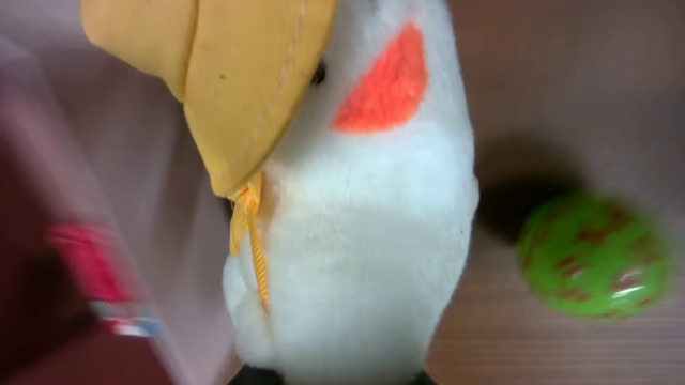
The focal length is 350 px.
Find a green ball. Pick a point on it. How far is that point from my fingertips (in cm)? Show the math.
Where the fingertips would meet: at (338, 318), depth ~ 9.5 cm
Green ball: at (593, 251), depth ~ 16.1 cm
Ahead = object depth - fingertip depth = 16.1 - 9.5 = 6.6 cm
Right of the fingertips ~ 11.9 cm
Down from the fingertips ~ -0.6 cm
Straight-line distance = sqrt(ahead**2 + right**2 + down**2) = sqrt(6.6**2 + 11.9**2 + (-0.6)**2) = 13.6 cm
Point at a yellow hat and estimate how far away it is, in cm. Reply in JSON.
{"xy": [231, 49], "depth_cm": 7.1}
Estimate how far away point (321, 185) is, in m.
0.081
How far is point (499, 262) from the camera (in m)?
0.231
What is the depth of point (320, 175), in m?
0.081
